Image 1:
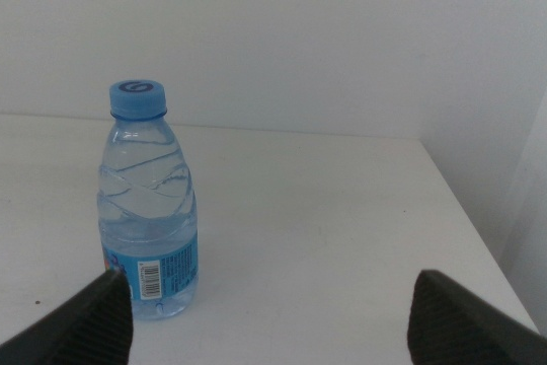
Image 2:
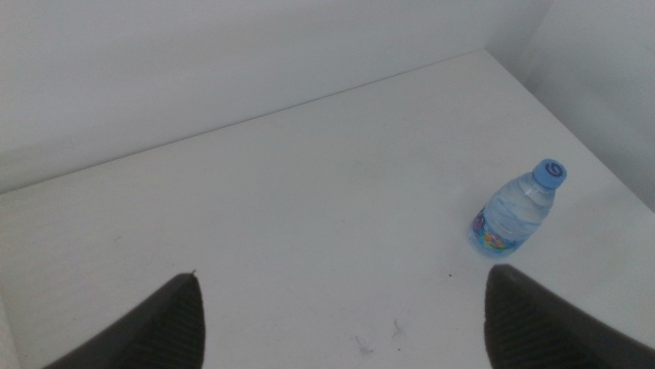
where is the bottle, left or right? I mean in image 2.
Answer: Right
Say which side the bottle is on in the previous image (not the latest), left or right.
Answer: Left
